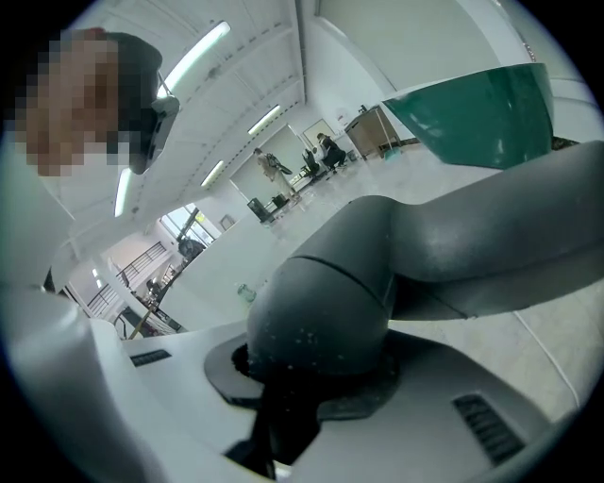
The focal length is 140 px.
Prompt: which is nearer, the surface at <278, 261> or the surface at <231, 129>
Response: the surface at <278, 261>

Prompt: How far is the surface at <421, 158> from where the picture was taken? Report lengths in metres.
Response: approximately 1.07 metres

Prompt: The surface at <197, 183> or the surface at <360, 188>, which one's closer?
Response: the surface at <360, 188>

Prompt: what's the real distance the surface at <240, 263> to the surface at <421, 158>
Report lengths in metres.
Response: approximately 2.09 metres

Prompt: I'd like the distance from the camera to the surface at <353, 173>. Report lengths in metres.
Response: approximately 2.31 metres

